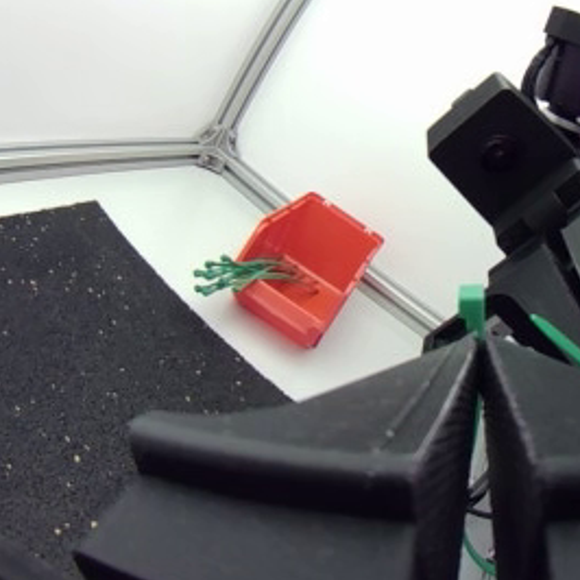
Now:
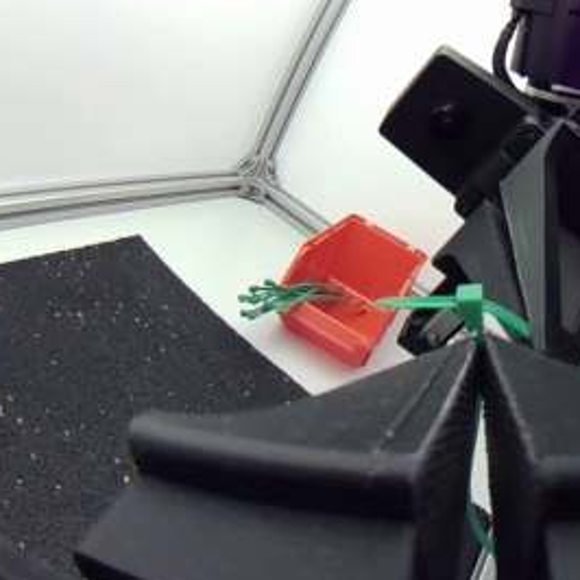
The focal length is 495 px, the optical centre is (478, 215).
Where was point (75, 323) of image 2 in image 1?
[28, 292]
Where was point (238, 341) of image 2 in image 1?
[191, 316]
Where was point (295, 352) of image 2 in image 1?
[247, 330]
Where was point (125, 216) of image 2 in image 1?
[82, 180]
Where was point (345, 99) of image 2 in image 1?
[313, 77]
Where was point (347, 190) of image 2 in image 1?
[309, 168]
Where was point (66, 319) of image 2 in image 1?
[19, 287]
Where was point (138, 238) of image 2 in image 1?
[95, 204]
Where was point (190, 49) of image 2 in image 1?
[162, 11]
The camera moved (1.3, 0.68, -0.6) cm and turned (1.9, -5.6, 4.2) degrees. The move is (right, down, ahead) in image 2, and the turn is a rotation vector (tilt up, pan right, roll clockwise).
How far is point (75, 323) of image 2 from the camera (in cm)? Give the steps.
In image 1: (28, 292)
Lens distortion: too large to triangulate
Depth by eye ≈ 38.1 cm
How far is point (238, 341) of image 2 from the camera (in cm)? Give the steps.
In image 1: (191, 316)
Lens distortion: too large to triangulate
Depth by eye ≈ 52.9 cm
